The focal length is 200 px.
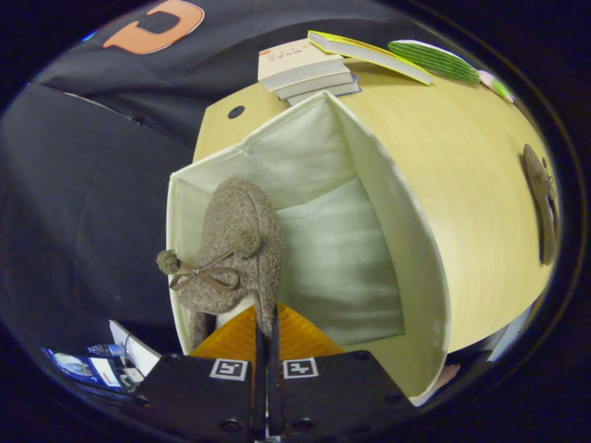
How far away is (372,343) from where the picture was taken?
0.671ft

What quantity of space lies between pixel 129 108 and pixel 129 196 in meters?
0.44

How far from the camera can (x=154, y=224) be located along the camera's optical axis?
0.67 m

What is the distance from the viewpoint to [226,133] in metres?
0.46

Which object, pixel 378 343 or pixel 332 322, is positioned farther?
pixel 332 322

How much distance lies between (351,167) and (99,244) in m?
0.80

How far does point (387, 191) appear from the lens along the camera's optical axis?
15.3 centimetres

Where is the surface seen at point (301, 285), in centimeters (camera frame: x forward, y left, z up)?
(27.2, -1.0, -10.4)

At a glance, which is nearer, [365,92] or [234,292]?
[234,292]

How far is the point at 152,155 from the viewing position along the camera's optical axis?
0.64m

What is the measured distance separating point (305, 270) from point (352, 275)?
0.218 feet

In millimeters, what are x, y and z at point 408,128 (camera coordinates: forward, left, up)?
(282, -208, 188)

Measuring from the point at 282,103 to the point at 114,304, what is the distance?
967 millimetres

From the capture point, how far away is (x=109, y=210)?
0.49 m

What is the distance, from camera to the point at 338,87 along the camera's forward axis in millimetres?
326

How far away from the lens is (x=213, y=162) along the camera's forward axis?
19.1cm

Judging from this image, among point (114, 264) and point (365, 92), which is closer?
point (365, 92)

